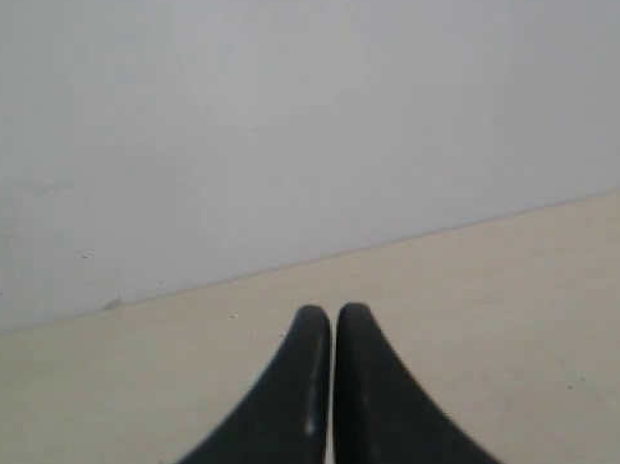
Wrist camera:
1. I want to know how far the surface at (293, 386) is from the camera. (in centimetres) Round it. Answer in JSON.
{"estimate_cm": 9}
2. From this vantage point, how far off is the surface at (547, 439) (centimetres)? Round it. Answer in JSON.
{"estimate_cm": 39}
3. Work out how far the surface at (95, 377) is from the surface at (110, 183). (in centimetres) Round it. Answer in JSON.
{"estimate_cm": 19}
4. So is the surface at (446, 338) further from the camera than 99cm, would you say? Answer in JSON.
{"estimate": false}
